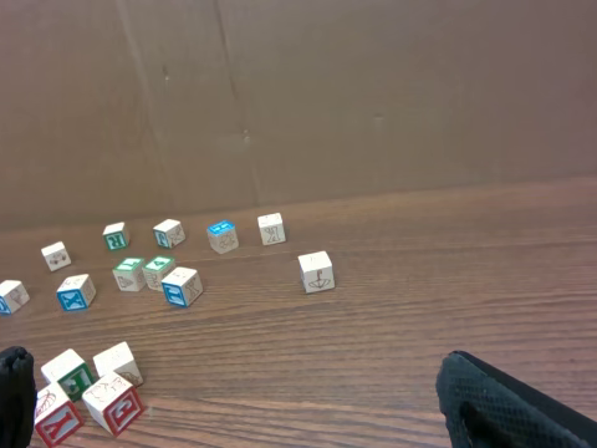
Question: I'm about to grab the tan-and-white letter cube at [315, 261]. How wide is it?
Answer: approximately 3.1 centimetres

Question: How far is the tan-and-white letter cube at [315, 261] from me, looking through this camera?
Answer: approximately 41.8 centimetres

